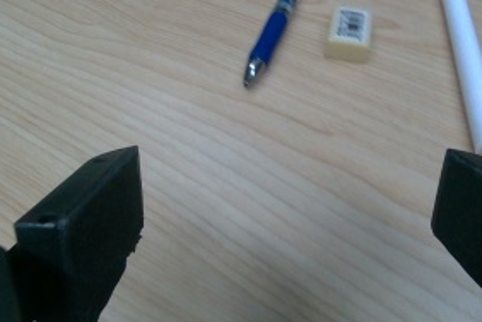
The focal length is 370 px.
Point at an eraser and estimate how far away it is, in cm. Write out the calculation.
Position in the image: (347, 47)
Endpoints: (331, 31), (369, 37)
Apparent size = √((369 − 331)² + (37 − 31)²) = 38 px
Actual size ≈ 2.1 cm
Distance from the camera = focal length × actual size / apparent size = 370 × 2.1 / 38 = 20.4 cm
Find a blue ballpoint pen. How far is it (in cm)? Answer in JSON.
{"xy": [262, 57], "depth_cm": 19.5}
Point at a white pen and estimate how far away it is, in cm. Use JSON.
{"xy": [481, 108], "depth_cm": 17.4}
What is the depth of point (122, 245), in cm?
8.4
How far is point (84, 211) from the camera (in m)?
0.068
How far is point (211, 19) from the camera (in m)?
0.225
